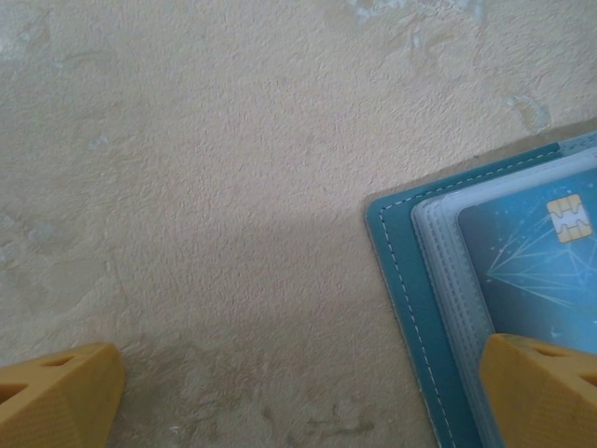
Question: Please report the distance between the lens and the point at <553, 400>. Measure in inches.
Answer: 2.6 in

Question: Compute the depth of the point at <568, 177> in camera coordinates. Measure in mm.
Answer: 98 mm

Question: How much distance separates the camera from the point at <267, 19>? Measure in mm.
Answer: 105 mm

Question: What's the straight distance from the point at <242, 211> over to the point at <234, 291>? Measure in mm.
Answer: 22 mm

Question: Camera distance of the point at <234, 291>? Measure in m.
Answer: 0.100 m

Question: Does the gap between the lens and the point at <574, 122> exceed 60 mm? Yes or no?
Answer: yes

